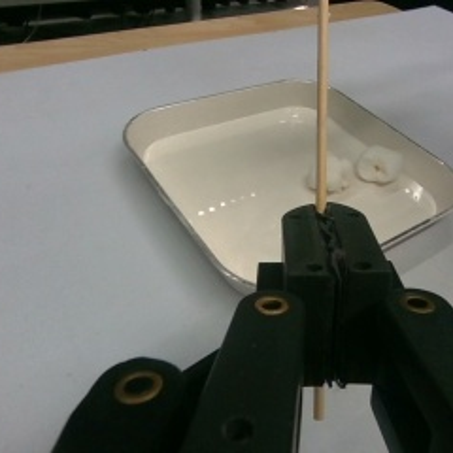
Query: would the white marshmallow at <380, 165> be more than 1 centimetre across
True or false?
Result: true
